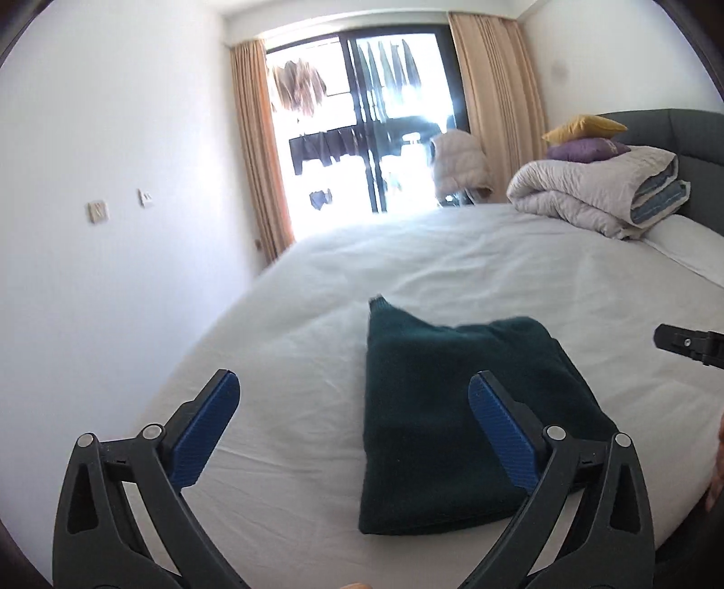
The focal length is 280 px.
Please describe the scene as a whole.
A bed with a white cover occupies much of a bright room, and a dark green folded textile item rests on it between a gripper's black fingers with blue pads. Folded bedding with a yellow cushion and a purple cushion on top sits near a dark headboard. Behind the bed, a bright window is framed by beige curtains, and clothes hang beyond the glass.
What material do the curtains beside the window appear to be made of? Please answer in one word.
Fabric
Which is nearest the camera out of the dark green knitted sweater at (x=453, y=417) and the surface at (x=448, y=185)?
The dark green knitted sweater at (x=453, y=417)
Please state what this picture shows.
The picture shows a bedroom in which a dark green folded textile item lies on a white-covered bed, with two black gripper fingers in the foreground.
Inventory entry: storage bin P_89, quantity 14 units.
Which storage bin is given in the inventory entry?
The storage bin given is P_89.
